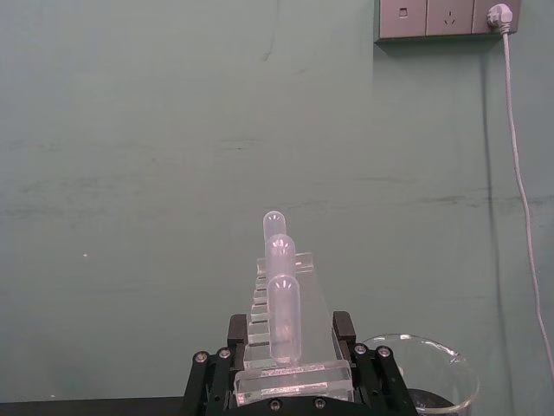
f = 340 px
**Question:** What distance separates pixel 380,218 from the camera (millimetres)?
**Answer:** 719 millimetres

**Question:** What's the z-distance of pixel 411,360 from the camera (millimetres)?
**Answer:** 291 millimetres

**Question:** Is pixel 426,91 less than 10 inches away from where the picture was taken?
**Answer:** no

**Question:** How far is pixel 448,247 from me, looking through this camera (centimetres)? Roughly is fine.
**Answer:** 73 centimetres

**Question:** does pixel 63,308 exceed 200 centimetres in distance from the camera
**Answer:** no

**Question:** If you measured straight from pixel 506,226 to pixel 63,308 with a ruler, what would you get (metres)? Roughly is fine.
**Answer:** 1.00 metres

